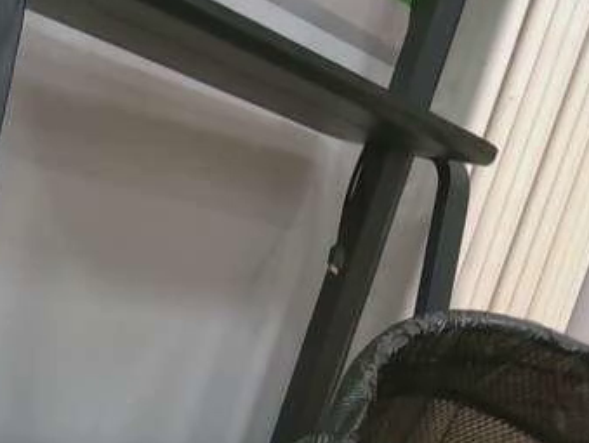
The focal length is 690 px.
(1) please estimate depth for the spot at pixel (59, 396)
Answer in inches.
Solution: Close to 32.8 inches.
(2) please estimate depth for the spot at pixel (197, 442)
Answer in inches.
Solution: Close to 37.8 inches.
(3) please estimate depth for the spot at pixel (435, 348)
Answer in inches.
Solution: Close to 10.2 inches.
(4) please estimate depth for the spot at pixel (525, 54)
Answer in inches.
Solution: Close to 37.3 inches.
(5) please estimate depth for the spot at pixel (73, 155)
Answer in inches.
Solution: Close to 31.1 inches.
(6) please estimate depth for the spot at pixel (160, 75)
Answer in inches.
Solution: Close to 32.5 inches.
